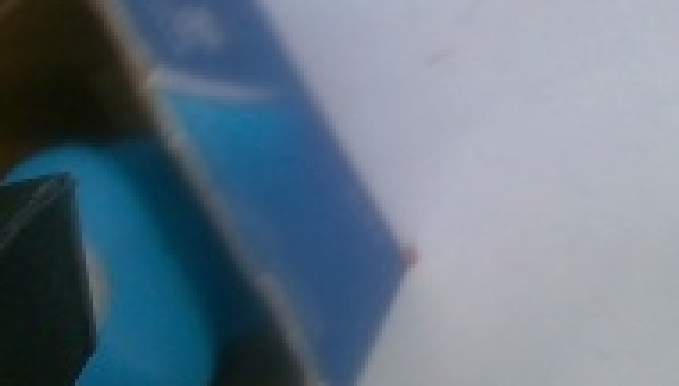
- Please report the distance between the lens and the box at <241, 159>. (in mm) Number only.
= 240
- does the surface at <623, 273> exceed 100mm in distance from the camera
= yes
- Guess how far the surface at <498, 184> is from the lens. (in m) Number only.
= 0.36
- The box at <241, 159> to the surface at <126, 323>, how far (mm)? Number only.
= 60
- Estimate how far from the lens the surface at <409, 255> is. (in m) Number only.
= 0.37
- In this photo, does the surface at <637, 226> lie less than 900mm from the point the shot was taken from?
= yes
